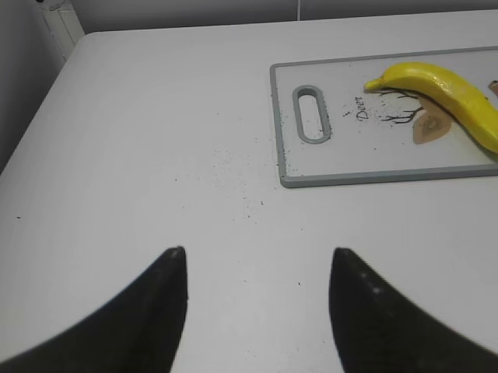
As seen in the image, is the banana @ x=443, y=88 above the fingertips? Yes.
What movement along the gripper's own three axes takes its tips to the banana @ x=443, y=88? 22.7 cm to the right, 0.7 cm up and 37.2 cm forward.
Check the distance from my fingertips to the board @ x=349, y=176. About 31.7 cm.
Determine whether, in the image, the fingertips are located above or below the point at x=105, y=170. Below.
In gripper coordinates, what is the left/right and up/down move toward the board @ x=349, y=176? 10.4 cm to the right and 7.5 cm down.
